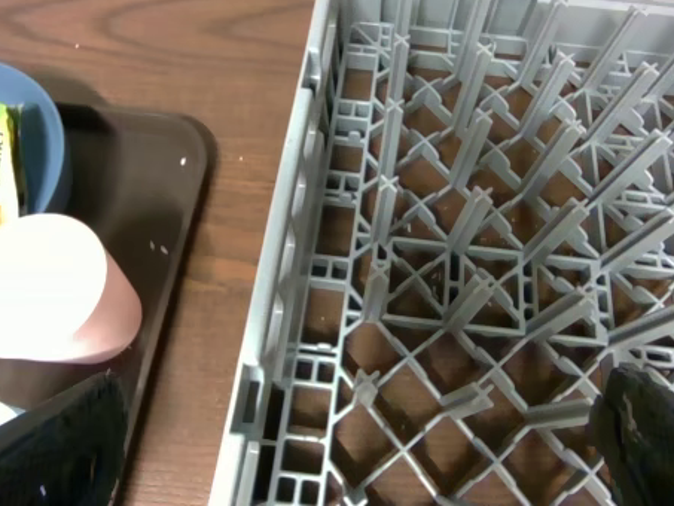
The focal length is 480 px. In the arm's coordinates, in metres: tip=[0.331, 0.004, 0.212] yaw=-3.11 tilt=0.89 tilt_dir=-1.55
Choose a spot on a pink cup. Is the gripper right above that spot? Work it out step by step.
Pink cup: pixel (42, 296)
Where the gripper would land: (350, 455)
Error right in the image ≈ -0.154 m
Error up in the image ≈ 0.069 m
Image right, in the arm's axes = (cos(yaw), sin(yaw)) = (cos(-3.11), sin(-3.11)) = (-1.000, -0.032)
Image up, in the arm's axes = (-sin(yaw), cos(yaw)) = (0.032, -1.000)
Move = error right × image right + error up × image up = -0.154 × (-1.000, -0.032) + 0.069 × (0.032, -1.000) = (0.156, -0.064) m
New position = tip + move = (0.331, 0.004) + (0.156, -0.064) = (0.487, -0.060) m
Length of the move = √(0.156² + (-0.064)²) = 0.169 m
Lined up (within 0.02 m)? 0.169 ≥ 0.02, so no
